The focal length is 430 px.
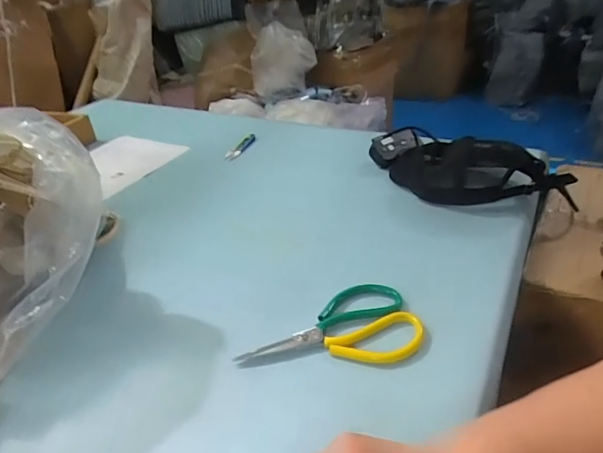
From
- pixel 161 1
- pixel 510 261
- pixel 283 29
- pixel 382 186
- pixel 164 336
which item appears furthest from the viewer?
pixel 161 1

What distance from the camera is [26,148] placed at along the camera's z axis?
49.4cm

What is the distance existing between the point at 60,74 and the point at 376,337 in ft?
6.307

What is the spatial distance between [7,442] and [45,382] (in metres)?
0.060

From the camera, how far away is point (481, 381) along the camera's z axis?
23.77 inches

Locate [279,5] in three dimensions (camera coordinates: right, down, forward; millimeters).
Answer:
(-90, -901, 1753)

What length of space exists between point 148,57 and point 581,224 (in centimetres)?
172.2

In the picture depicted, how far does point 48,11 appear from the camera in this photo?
1.825 metres

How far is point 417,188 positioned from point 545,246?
0.658 feet

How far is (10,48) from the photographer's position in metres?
1.658

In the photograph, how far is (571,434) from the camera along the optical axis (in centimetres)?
30.8

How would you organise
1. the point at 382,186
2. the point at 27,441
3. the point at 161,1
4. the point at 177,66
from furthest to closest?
the point at 177,66
the point at 161,1
the point at 382,186
the point at 27,441

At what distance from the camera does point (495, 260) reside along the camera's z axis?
2.002 feet

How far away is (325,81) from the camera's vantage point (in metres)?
1.778

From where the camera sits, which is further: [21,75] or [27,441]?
[21,75]

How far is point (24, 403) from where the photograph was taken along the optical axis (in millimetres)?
424

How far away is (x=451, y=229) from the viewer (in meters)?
0.628

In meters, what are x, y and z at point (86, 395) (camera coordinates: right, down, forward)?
(-0.215, 0.170, 0.432)

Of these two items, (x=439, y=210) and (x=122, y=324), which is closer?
(x=122, y=324)

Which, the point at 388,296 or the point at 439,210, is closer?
the point at 388,296

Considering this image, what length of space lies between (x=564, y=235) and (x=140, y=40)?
67.33 inches

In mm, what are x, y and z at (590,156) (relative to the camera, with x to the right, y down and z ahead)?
(1478, -356, 2200)

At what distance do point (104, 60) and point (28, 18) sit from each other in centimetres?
31.1
